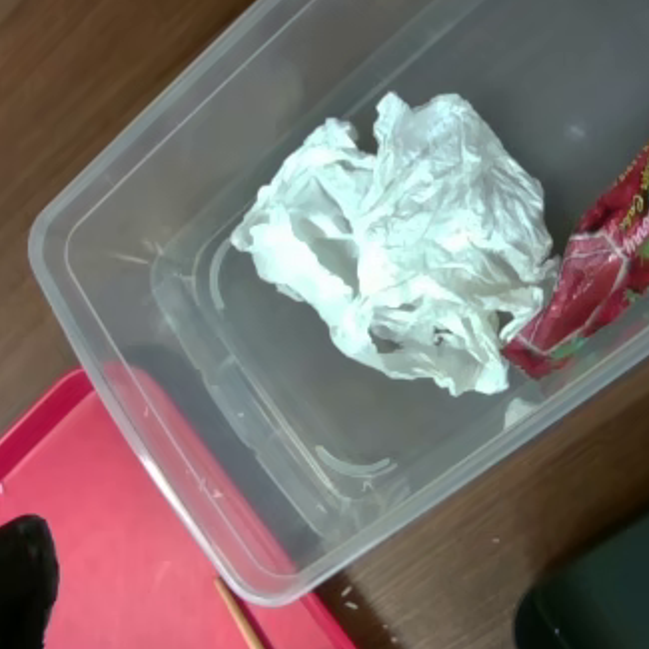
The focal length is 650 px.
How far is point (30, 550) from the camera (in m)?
0.088
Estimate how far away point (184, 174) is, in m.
0.302
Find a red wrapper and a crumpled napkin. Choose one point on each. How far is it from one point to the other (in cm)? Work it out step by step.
Red wrapper: pixel (642, 234), depth: about 28.7 cm
Crumpled napkin: pixel (402, 244), depth: about 29.1 cm
Difference in the image plane: about 10.6 cm
Depth difference = 29.1 - 28.7 = 0.4 cm
Straight-line distance = sqrt(difference in the image plane^2 + depth difference^2) = sqrt(10.6^2 + 0.4^2) = 10.6 cm
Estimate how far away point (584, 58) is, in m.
0.311
